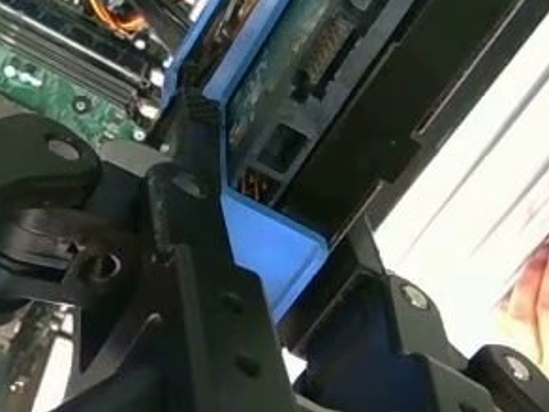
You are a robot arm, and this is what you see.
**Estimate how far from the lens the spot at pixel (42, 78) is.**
42.7 centimetres

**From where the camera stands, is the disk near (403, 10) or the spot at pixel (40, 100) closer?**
The disk near (403, 10)

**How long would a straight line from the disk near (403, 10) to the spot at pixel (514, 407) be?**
6.2 centimetres

